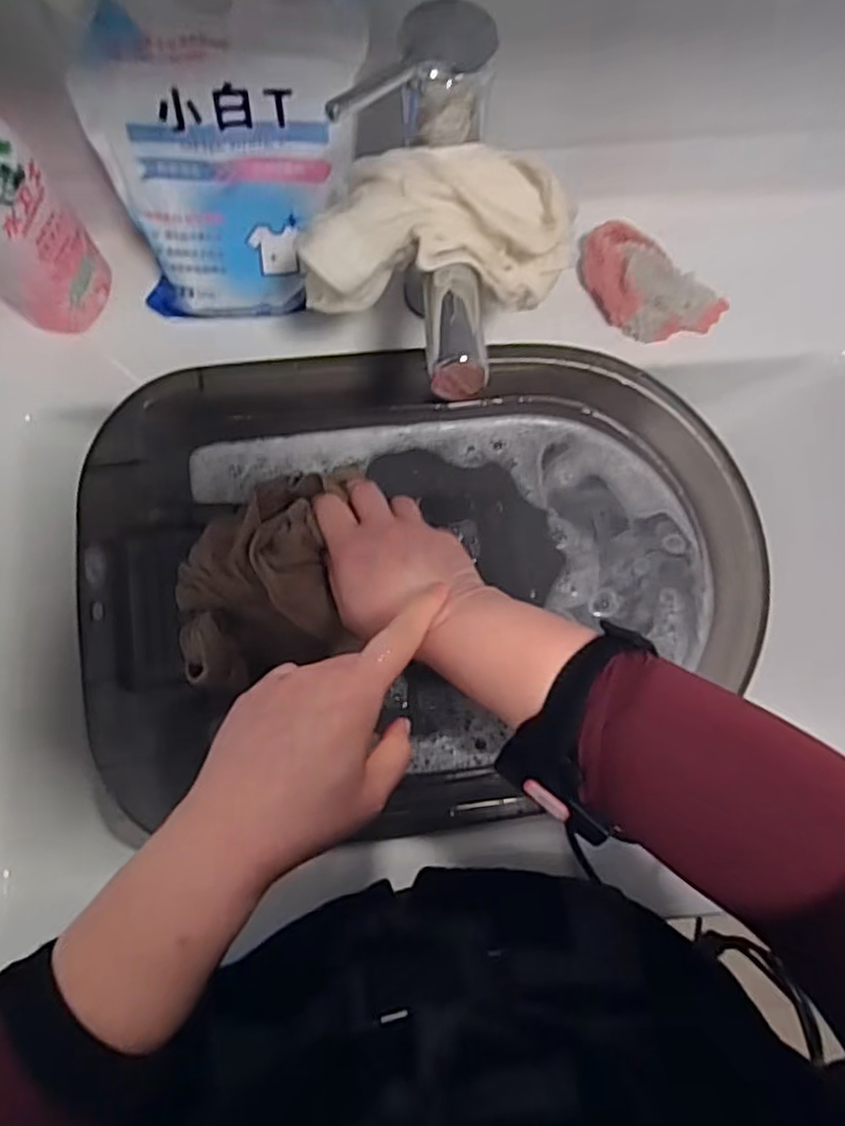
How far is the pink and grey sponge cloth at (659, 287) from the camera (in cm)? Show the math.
Opposite edges: (585, 233), (705, 334)
True size ≈ 11.3 cm
Size in pixels = √((705 - 585)² + (334 - 233)²) = 157 px
Focal length ≈ 690 px
Depth = focal length · true size / size in pixels = 690 · 11.3 / 157 = 49.7 cm
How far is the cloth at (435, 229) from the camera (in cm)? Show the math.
Opposite edges: (297, 242), (572, 237)
True size ≈ 14.9 cm
Size in pixels = √((572 - 297)² + (242 - 237)²) = 275 px
Depth = focal length · true size / size in pixels = 690 · 14.9 / 275 = 37.4 cm
